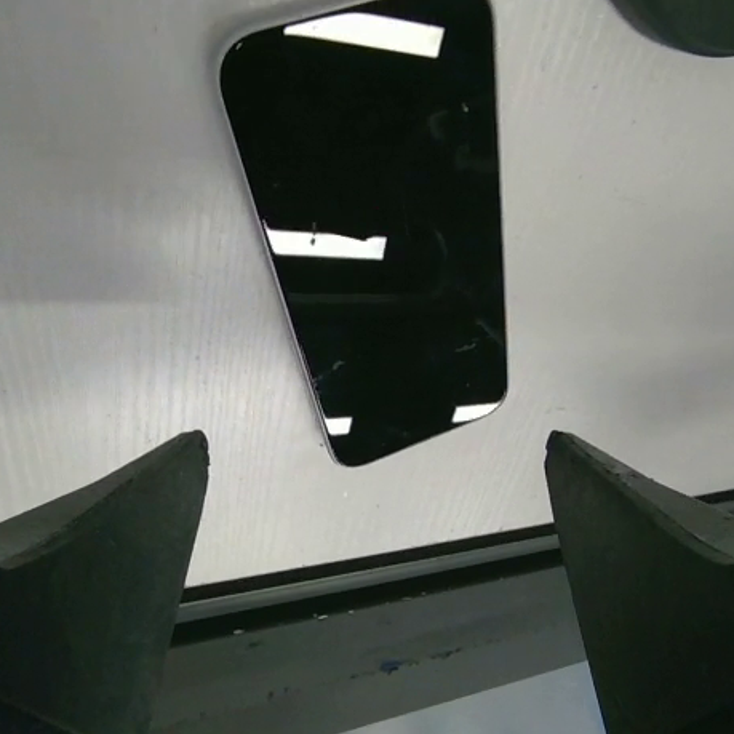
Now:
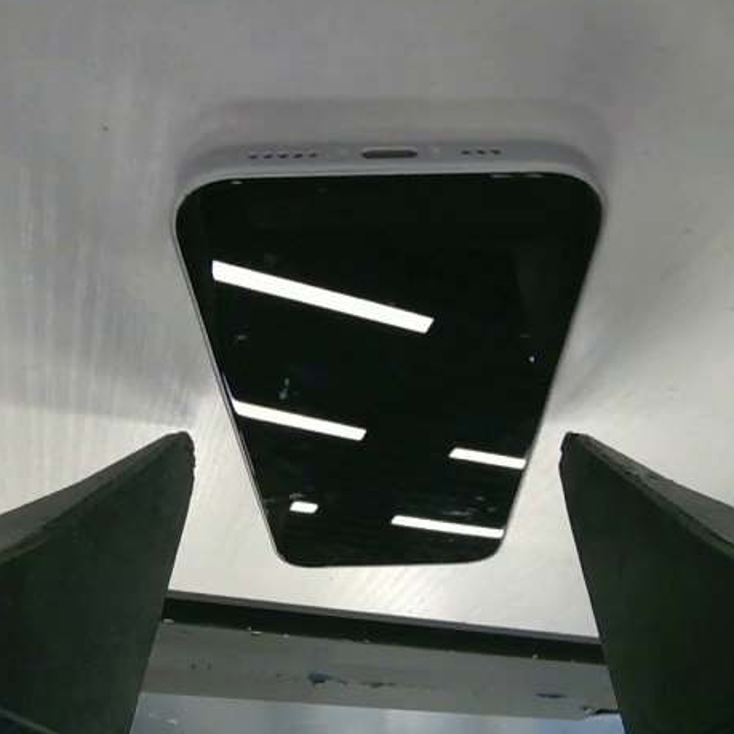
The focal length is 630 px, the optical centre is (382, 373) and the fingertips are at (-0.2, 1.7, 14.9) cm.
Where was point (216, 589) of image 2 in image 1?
[279, 562]
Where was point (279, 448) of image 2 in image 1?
[315, 307]
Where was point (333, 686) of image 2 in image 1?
[407, 671]
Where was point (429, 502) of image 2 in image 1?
[443, 341]
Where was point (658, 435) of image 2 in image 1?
[583, 224]
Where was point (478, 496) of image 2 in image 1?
[477, 320]
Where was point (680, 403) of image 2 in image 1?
[590, 190]
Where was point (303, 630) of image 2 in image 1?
[365, 601]
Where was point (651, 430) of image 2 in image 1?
[578, 222]
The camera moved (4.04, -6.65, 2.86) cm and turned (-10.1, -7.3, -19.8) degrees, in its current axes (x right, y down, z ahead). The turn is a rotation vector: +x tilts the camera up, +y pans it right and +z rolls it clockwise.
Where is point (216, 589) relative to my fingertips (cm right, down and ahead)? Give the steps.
Same point in image 1: (279, 562)
Lens distortion: small
With the camera's turn undone = (279, 562) rotated by (10.1, 7.3, 19.8) degrees = (324, 416)
Disparity in y = 416 - 589 = -173 px
Pixels from centre = 416 - 373 = 43 px
Depth = (focal length × move down - pixels from centre × move ahead) / disparity = (630 × (-6.65) - 43 × 2.86) / (-173) = (-4189.5 - 122.98) / (-173) = -4312.48 / (-173) = 24.9 cm
Right of the camera = (x - centre x) × depth / focal length = (216 - 382) × 24.9 / 630 = -6.6 cm
Down from the camera = (y - centre y) × depth / focal length = (589 - 373) × 24.9 / 630 = 8.5 cm
Offset = (right, down, depth) - fingertips = (-6.6, 8.5, 24.9) - (-0.2, 1.7, 14.9) = (-6.4, 6.8, 10.0) cm
Between the fingers? no
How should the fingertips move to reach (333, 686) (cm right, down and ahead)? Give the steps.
Same point in image 1: (407, 671)
Lens distortion: small
With the camera's turn undone = (407, 671) rotated by (10.1, 7.3, 19.8) degrees = (404, 552)
Disparity in y = 552 - 686 = -134 px
Pixels from centre = 552 - 373 = 179 px
Depth = (focal length × move down - pixels from centre × move ahead) / disparity = (630 × (-6.65) - 179 × 2.86) / (-134) = (-4189.5 - 511.94) / (-134) = -4701.44 / (-134) = 35.1 cm
Right of the camera ≈ -2.8 cm
Down from the camera ≈ 17.6 cm
Offset = (right, down, depth) - fingertips = (-2.8, 17.6, 35.1) - (-0.2, 1.7, 14.9) = (-2.6, 15.9, 20.2) cm
Between the fingers? no
